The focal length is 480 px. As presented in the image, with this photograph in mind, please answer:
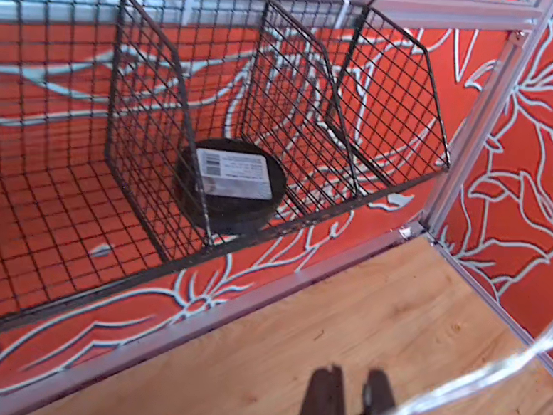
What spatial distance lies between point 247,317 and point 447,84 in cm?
40.2

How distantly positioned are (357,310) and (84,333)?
0.334 meters

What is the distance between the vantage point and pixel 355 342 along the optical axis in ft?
2.132

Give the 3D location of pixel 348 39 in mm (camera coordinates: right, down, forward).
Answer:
(71, -154, 446)

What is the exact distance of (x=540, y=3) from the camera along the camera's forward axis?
61.5cm

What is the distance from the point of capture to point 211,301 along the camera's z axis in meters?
0.651

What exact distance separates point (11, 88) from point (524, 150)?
0.685 m

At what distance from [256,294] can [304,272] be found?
0.275 ft

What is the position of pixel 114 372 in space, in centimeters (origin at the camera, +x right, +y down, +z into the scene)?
(-16.2, 15.5, 57.3)

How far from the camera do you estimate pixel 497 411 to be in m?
0.620

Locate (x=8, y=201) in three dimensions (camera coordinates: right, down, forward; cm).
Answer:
(-19.7, -0.9, 40.6)

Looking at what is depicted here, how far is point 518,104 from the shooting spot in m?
0.705

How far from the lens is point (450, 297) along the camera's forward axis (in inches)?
29.32

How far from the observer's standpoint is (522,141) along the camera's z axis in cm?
71.5

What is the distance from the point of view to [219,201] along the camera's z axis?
1.140 ft

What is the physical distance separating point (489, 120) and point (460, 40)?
0.637 ft

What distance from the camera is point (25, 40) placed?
0.319 m
